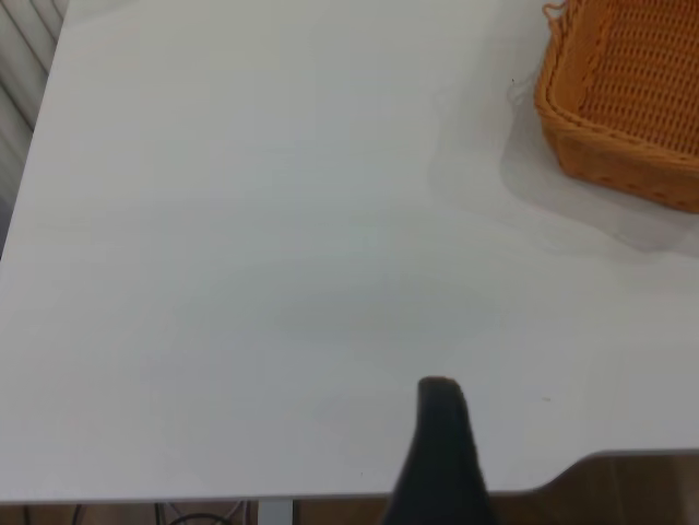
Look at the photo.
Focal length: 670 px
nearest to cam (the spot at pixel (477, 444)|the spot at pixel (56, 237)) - the spot at pixel (477, 444)
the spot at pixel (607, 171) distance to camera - 52 cm
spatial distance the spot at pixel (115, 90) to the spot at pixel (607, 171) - 44 cm
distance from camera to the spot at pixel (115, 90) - 62 cm
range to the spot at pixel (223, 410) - 48 cm
